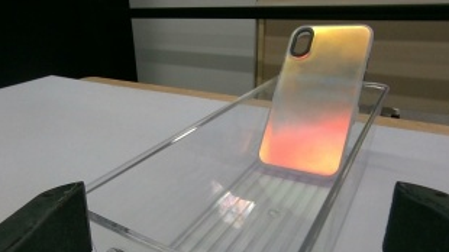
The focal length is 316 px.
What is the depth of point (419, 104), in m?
1.226
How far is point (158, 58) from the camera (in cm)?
174.6
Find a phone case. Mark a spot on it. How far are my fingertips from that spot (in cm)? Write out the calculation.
Where the fingertips would meet: pixel (232, 191), depth ~ 11.2 cm
Phone case: pixel (317, 97), depth ~ 28.0 cm
Forward = object depth - fingertip depth = 28.0 - 11.2 = 16.8 cm
Right of the fingertips ~ 8.9 cm
Down from the fingertips ~ -7.4 cm
Straight-line distance = sqrt(forward**2 + right**2 + down**2) = sqrt(16.8**2 + 8.9**2 + (-7.4)**2) = 20.4 cm
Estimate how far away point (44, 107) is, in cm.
48.8
